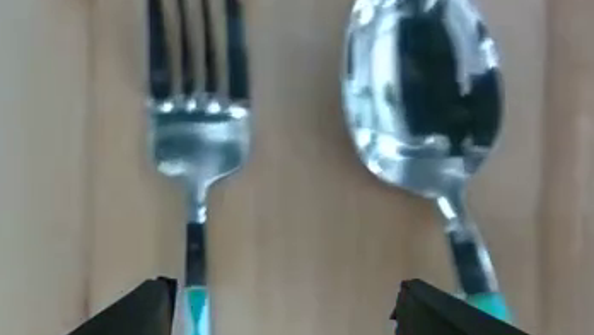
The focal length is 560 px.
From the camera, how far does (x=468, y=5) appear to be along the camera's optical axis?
0.133 m

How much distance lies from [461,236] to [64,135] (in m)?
0.116

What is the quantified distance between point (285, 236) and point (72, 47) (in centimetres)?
8.1

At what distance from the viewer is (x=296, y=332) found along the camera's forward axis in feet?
0.517

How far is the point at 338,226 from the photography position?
0.156 metres

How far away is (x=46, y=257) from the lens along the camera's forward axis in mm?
158

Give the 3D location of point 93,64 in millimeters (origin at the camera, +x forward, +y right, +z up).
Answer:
(156, -58, 29)

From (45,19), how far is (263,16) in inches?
2.46

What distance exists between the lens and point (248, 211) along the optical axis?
0.157 metres

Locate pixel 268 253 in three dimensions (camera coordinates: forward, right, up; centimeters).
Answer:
(15.7, -0.8, -2.5)

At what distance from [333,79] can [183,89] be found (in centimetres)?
4.1

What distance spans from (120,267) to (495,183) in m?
0.108

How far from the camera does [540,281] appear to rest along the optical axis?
15.6 centimetres

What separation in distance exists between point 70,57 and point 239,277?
8.0 cm

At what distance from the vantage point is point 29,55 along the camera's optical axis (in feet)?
0.513

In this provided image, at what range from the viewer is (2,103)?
6.17 inches

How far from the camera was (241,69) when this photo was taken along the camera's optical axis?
15.4 centimetres

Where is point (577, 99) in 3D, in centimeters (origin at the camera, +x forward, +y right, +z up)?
(15.4, 7.3, 1.7)
